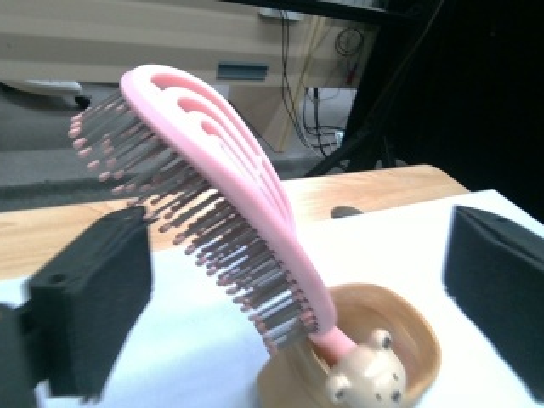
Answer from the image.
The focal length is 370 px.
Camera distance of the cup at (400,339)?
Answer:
Its depth is about 8.4 in.
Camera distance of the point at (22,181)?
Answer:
Its depth is about 47.5 in.
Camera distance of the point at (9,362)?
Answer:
Its depth is about 1.9 in.
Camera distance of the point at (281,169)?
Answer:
Its depth is about 65.7 in.
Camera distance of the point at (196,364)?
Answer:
Its depth is about 9.2 in.
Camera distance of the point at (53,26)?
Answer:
Its depth is about 40.9 in.
